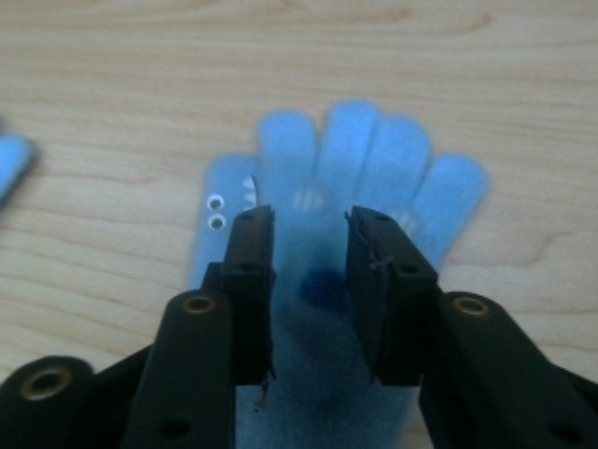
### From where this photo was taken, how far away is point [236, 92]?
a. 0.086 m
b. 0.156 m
b.

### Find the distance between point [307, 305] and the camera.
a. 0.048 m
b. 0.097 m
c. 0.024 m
b.

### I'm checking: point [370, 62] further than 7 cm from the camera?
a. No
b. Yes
b.

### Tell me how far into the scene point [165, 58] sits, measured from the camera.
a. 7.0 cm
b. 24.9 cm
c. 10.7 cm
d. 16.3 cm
d.

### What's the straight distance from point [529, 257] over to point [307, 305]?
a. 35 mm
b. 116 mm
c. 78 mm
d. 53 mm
c.

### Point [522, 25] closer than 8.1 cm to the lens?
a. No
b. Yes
a.

